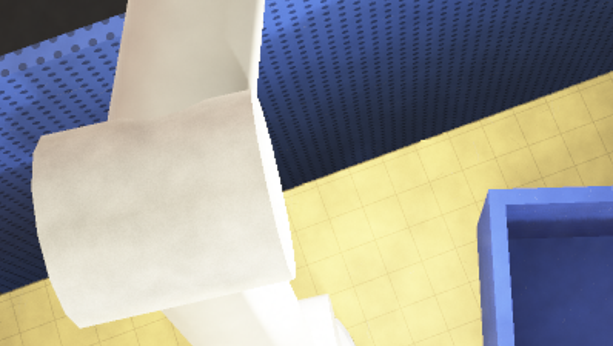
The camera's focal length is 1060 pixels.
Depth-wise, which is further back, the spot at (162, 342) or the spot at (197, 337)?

the spot at (162, 342)

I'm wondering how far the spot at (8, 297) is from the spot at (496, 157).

20.4 in

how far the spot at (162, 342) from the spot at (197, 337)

15.7 in

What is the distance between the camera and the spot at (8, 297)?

43.5 in

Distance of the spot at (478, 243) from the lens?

41.8 in

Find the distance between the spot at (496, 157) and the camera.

43.0 in

